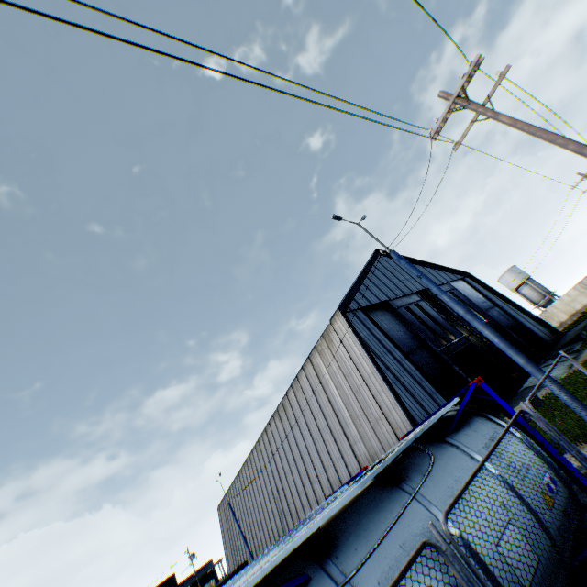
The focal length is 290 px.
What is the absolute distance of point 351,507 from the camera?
4.24 m

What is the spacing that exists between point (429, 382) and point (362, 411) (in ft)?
15.2

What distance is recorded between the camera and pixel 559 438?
549 centimetres

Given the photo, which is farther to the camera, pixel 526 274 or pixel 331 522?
pixel 526 274

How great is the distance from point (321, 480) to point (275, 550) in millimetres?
21636

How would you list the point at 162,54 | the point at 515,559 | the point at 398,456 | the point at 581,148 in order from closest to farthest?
the point at 162,54 < the point at 515,559 < the point at 398,456 < the point at 581,148

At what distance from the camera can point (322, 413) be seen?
73.9 ft

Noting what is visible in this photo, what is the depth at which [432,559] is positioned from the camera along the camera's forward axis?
329 centimetres

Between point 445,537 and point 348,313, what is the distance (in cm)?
1795

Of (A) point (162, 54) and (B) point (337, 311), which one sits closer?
(A) point (162, 54)

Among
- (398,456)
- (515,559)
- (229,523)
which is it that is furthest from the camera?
(229,523)

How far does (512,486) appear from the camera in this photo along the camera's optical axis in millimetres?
4719

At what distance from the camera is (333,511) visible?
366 centimetres

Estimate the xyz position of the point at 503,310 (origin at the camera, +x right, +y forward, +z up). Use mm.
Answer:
(22114, 30969, -1790)

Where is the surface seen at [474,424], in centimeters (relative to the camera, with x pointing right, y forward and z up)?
(356, 577, -257)

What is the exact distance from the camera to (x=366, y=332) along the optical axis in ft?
67.5

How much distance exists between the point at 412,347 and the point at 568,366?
1011 cm

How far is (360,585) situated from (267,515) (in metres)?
35.4

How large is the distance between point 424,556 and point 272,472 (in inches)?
1226

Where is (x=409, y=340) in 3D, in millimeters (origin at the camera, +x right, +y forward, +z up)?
(8864, 22422, -3609)

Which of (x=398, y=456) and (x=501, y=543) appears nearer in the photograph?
(x=501, y=543)

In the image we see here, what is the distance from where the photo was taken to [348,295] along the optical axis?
23016 millimetres

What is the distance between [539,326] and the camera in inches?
1244
